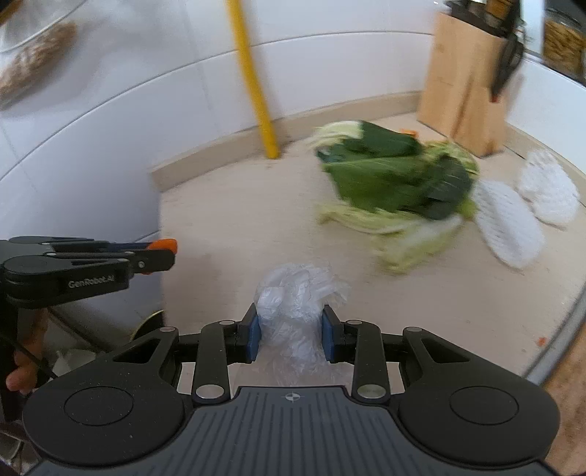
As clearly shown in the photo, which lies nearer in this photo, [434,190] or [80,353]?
[434,190]

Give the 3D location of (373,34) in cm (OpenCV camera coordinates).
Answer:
(13.1, -35.5, 33.7)

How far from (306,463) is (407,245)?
0.218 meters

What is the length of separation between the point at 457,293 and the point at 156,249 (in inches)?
10.09

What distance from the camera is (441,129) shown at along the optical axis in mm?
372

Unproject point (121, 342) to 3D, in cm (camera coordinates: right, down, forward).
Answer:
(-44.3, 23.8, 57.9)

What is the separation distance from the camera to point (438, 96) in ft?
1.118

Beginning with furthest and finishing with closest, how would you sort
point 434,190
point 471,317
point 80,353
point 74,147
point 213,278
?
1. point 80,353
2. point 74,147
3. point 213,278
4. point 434,190
5. point 471,317

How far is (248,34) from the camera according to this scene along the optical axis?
0.941 ft

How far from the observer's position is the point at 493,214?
0.209 metres

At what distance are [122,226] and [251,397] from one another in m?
0.452

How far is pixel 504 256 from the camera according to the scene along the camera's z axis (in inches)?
7.59

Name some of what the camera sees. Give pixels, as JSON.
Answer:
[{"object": "crumpled clear plastic bag", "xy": [297, 300]}]

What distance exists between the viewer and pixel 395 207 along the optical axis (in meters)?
0.252

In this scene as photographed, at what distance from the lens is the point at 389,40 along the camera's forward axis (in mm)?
350

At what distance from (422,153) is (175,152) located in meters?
0.332

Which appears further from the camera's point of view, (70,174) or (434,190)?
(70,174)

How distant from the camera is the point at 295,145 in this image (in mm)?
404
